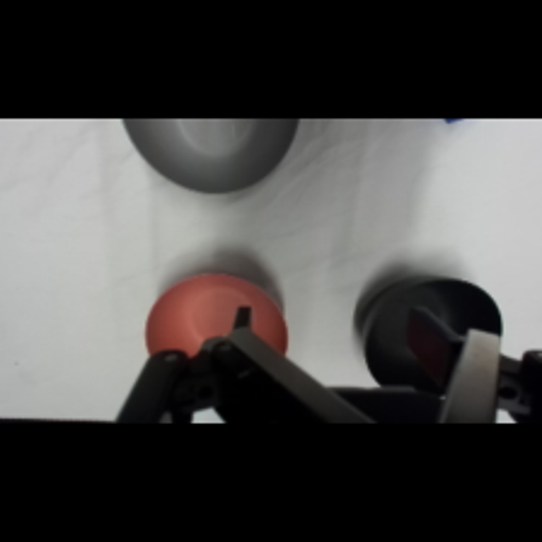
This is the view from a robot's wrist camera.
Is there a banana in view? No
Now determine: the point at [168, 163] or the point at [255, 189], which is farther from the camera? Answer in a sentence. Between the point at [168, 163] and the point at [255, 189], the more distant from the lens is the point at [255, 189].
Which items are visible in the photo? Three bowls, a robotic gripper and a white cloth
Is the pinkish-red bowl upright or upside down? Upright
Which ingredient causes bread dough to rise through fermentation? Yeast
